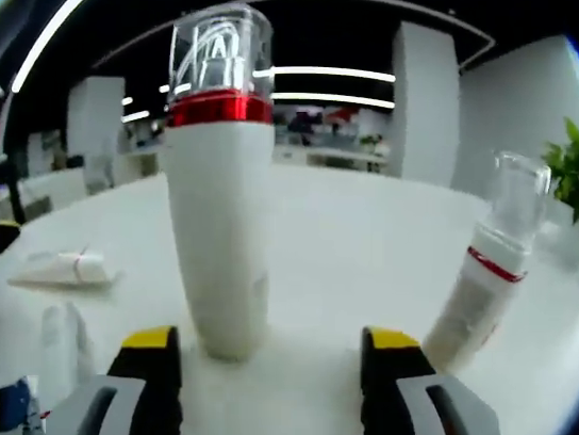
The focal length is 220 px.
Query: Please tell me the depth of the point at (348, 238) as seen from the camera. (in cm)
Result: 27.4 cm.
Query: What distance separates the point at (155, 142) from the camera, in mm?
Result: 3626 mm.
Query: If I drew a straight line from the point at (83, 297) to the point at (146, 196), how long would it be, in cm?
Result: 35.8 cm.
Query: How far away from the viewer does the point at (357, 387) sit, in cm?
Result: 9.0 cm.
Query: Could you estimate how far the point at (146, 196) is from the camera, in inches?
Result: 16.9 in.
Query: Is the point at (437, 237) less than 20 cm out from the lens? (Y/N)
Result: N.
